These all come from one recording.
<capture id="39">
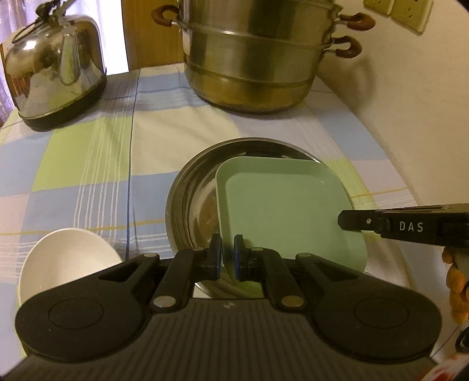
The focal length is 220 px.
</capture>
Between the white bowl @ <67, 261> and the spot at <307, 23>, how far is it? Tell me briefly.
~40.0 cm
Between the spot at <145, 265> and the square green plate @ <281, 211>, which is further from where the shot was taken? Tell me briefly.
The square green plate @ <281, 211>.
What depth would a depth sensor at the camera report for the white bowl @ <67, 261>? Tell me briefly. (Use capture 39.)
15.6 cm or so.
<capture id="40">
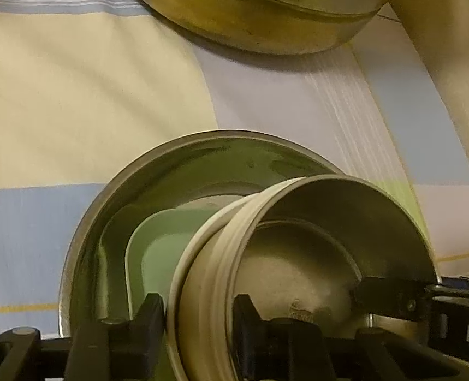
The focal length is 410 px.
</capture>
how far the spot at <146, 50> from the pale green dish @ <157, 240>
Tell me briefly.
Approximately 14.5 cm.
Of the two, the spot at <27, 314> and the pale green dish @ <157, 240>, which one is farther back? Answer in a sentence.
The pale green dish @ <157, 240> lies farther out.
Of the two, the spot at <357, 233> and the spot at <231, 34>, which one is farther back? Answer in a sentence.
That would be the spot at <231, 34>.
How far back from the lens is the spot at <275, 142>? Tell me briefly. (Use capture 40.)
Roughly 24.7 cm.
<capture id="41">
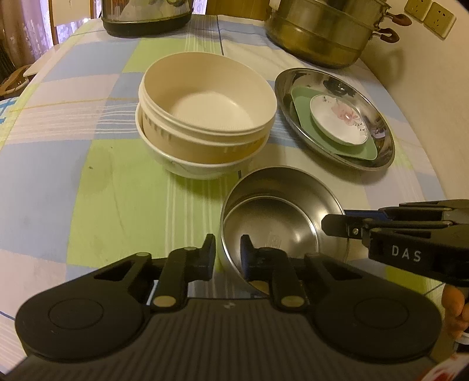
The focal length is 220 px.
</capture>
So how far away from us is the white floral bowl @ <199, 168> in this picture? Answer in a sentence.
I'd estimate 16.2 cm.
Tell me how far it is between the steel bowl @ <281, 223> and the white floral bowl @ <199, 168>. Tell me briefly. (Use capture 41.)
9.4 cm
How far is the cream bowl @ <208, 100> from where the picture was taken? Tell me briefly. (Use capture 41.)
Depth: 22.1 cm.
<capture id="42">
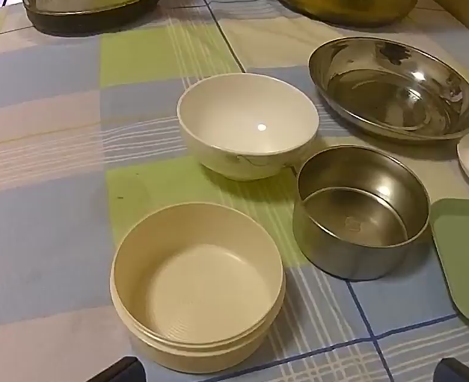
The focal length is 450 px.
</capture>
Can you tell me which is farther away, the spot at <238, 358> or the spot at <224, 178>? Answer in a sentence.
The spot at <224, 178> is deeper.
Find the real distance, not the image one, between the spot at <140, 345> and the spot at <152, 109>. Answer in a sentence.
They're about 27.0 cm apart.
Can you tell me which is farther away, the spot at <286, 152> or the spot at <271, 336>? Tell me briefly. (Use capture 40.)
Farther: the spot at <286, 152>
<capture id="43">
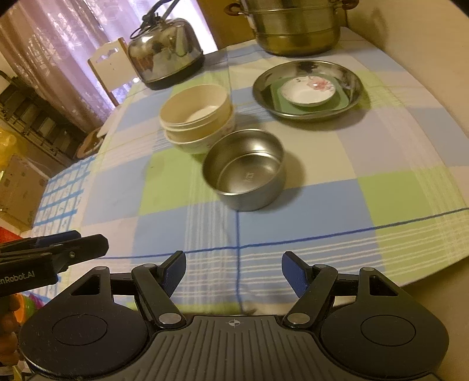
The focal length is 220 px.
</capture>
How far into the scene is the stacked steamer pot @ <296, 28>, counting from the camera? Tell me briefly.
Approximately 38.2 cm.
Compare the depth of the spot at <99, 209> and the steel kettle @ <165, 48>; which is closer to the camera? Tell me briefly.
The spot at <99, 209>, it seems.
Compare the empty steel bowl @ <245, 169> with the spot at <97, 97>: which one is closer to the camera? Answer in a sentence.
The empty steel bowl @ <245, 169> is in front.
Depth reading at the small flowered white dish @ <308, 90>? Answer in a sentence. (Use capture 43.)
Its depth is about 37.2 cm.
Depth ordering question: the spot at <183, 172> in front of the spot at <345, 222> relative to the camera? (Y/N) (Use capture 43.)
N
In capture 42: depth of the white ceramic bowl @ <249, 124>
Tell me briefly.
Looks like 42.7 cm.
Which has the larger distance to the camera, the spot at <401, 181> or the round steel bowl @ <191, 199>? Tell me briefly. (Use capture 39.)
The spot at <401, 181>, I'd say.
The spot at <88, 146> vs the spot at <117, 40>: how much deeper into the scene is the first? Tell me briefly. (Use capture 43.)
About 61.5 cm further away.
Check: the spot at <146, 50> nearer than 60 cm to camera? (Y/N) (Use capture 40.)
Y
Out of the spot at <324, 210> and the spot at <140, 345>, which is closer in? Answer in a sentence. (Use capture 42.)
I'd say the spot at <140, 345>.
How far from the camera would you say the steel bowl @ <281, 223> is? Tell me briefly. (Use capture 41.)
Roughly 20.0 cm from the viewpoint.
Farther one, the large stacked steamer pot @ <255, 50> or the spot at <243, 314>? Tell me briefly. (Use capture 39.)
Farther: the large stacked steamer pot @ <255, 50>
